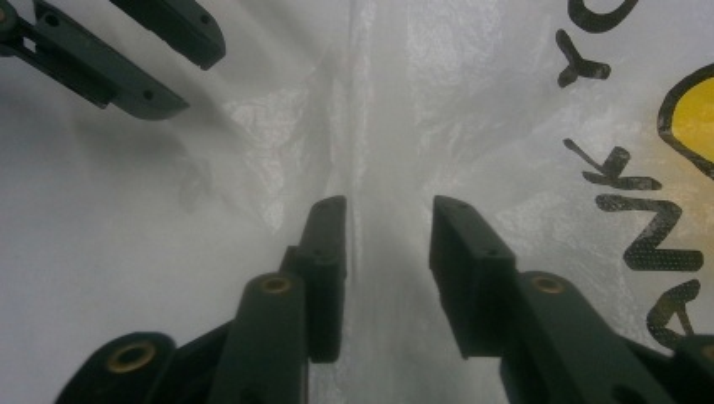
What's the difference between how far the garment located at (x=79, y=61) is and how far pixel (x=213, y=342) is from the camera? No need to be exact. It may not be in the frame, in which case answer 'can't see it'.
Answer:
can't see it
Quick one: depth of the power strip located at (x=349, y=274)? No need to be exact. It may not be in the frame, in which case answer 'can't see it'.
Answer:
can't see it
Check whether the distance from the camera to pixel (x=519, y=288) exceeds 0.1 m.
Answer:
No.
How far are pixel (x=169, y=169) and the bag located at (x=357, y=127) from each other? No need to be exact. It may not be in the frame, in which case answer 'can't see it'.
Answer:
Roughly 0.08 m.
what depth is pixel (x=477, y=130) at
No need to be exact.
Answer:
Roughly 0.15 m.
